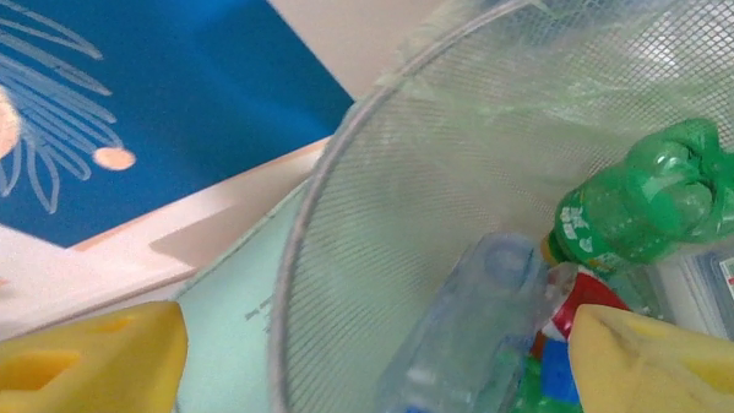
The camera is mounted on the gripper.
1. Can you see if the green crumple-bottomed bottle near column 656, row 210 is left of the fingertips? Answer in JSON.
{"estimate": false}
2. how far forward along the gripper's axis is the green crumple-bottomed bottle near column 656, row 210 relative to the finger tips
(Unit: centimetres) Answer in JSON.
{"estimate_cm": 13.7}
